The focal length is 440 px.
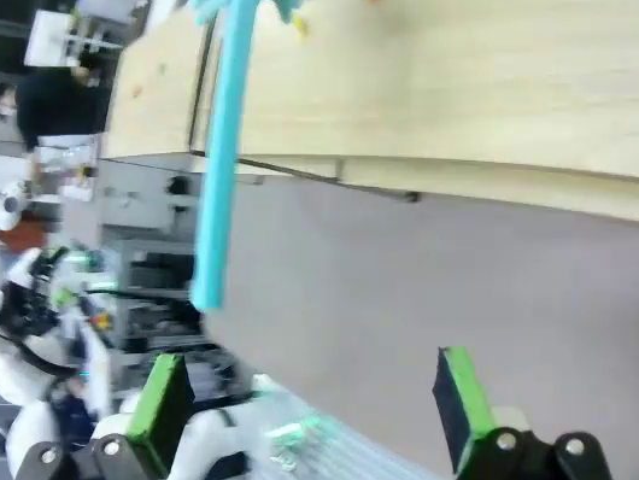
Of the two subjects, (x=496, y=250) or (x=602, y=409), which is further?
(x=496, y=250)

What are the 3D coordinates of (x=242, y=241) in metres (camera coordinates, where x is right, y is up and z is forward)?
(-0.172, -0.004, 0.974)

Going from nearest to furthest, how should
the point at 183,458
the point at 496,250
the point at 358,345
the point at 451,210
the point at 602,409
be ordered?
the point at 602,409 → the point at 496,250 → the point at 451,210 → the point at 358,345 → the point at 183,458

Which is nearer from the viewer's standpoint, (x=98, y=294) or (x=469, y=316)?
(x=469, y=316)

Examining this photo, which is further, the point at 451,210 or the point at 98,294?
the point at 98,294

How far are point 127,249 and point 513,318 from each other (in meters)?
2.020

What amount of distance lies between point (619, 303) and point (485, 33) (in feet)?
1.229

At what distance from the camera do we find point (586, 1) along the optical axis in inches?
6.21

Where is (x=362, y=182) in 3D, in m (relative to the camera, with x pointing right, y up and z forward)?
(0.050, 0.066, 0.501)

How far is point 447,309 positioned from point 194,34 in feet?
1.587

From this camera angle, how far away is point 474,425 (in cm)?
9.2

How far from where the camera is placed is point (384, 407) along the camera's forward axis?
659mm

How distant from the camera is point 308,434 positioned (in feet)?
3.242

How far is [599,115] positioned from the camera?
0.158 meters

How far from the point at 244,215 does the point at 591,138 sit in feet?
2.826

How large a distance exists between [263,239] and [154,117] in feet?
1.403

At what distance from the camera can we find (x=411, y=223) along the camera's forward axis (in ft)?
2.093

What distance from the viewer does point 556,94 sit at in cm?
17.3

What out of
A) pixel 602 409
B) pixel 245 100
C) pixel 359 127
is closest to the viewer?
pixel 359 127

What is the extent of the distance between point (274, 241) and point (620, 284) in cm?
64.5

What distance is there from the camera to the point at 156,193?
2799 mm

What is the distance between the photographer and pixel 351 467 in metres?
0.887

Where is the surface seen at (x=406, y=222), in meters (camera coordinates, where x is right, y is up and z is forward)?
(0.131, 0.026, 0.645)
